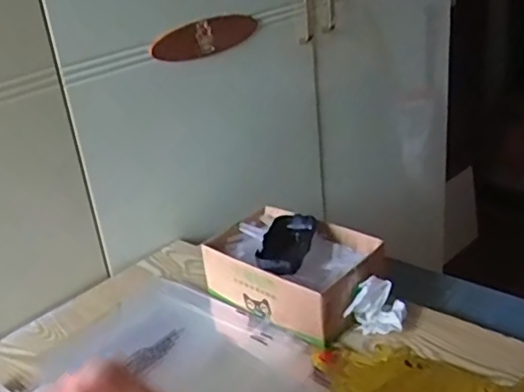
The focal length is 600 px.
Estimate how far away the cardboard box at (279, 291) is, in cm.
69.7
